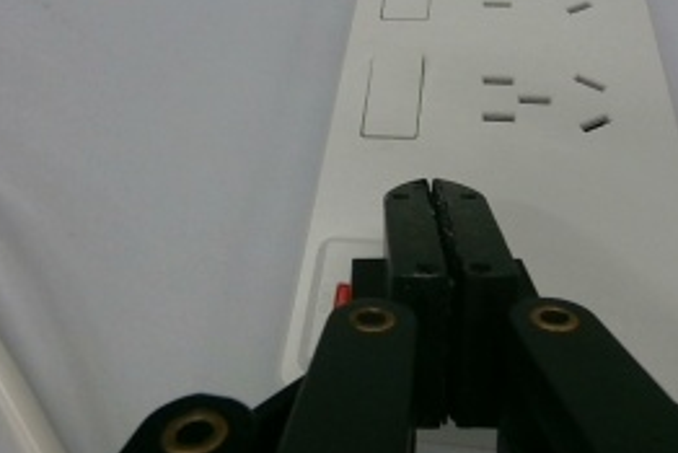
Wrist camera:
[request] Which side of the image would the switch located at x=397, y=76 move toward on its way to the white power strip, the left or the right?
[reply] right
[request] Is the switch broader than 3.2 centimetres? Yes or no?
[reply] No.
